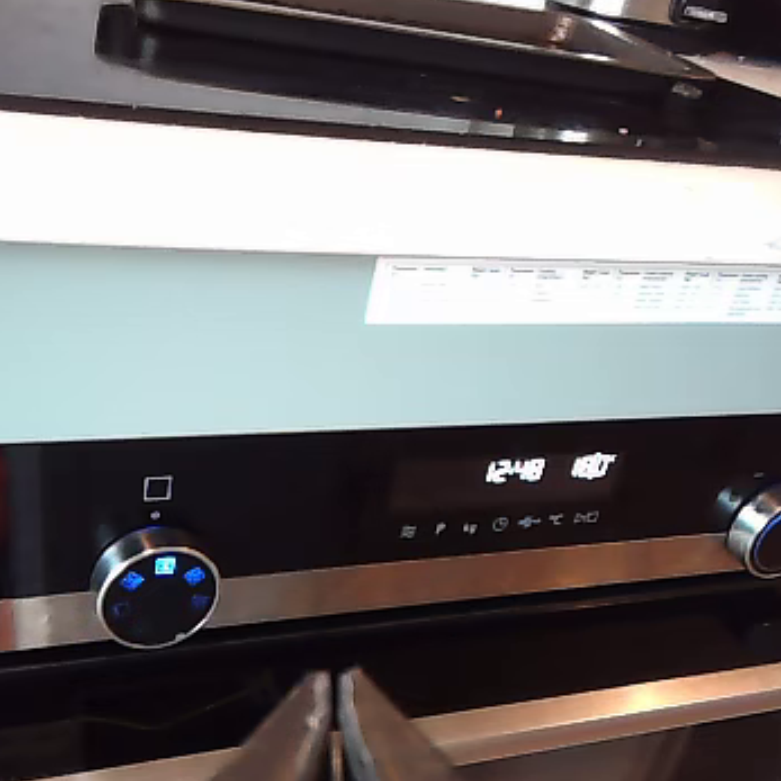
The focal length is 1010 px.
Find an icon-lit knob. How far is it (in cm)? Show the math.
Pixel: (154, 581)
Opposite edges: (101, 622), (204, 553)
Span in pixels = sqrt((204 - 101)^2 + (622 - 553)^2) = 124 px
Physical span ≈ 4.4 cm
Depth = focal length * physical span / span in pixels = 1010 * 4.4 / 124 = 35.8 cm
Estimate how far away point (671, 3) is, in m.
0.792
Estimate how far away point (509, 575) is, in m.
0.448
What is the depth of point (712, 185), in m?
0.409
